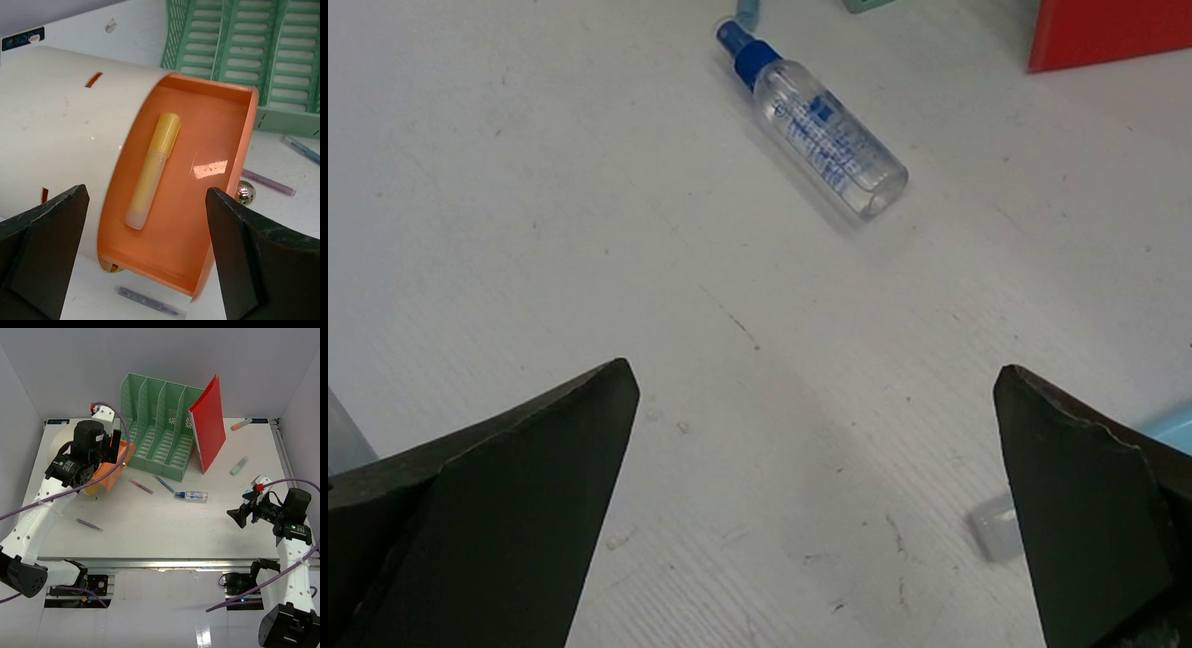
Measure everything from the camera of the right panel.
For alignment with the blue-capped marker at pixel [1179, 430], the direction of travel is right.
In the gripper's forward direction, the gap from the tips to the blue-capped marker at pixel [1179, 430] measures 4.9 cm.
